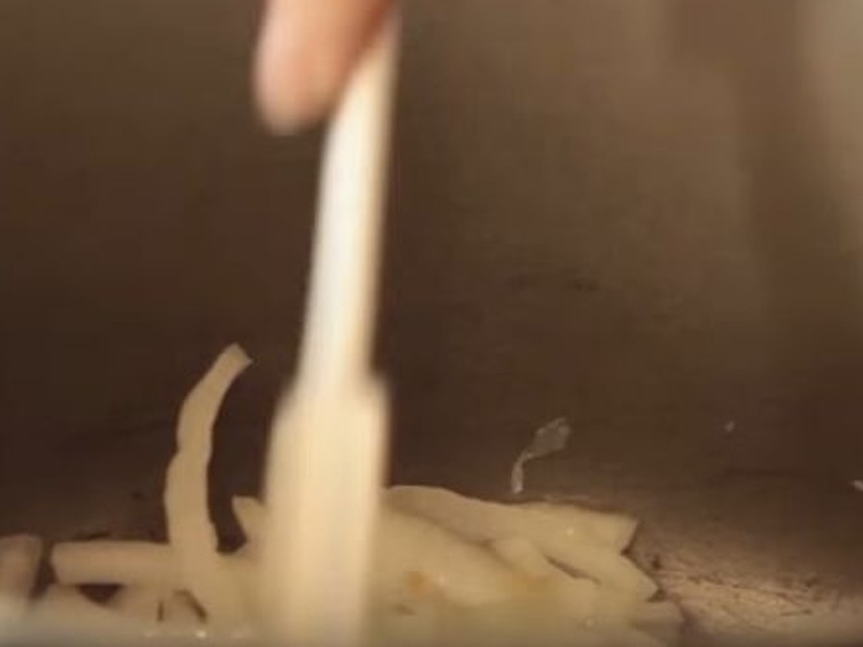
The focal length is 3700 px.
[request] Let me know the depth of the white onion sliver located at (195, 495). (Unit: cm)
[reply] Close to 66.5 centimeters.
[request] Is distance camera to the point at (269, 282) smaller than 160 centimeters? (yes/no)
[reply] Yes
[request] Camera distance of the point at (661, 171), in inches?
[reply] 26.1 inches, roughly.
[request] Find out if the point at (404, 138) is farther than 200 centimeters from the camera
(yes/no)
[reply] No
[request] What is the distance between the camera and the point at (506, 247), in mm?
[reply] Roughly 677 millimeters from the viewpoint.
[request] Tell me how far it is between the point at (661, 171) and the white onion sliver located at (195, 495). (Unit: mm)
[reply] 102 millimeters
